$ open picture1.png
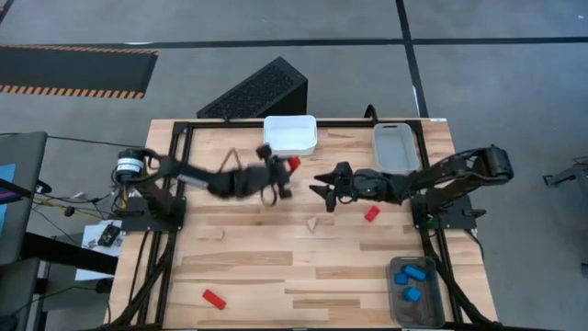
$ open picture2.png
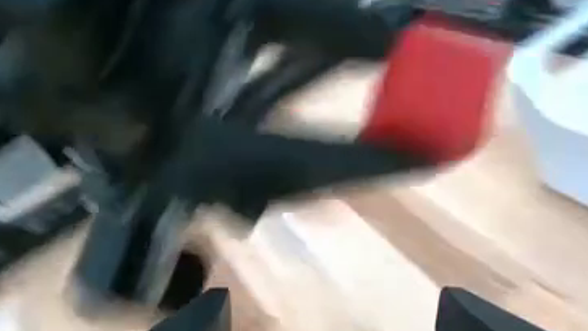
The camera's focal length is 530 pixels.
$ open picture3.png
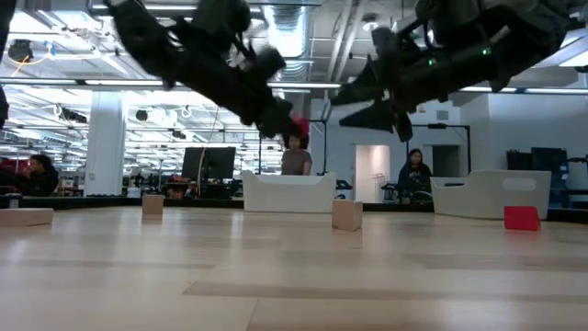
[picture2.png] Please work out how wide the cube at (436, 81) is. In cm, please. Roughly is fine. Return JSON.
{"estimate_cm": 3}
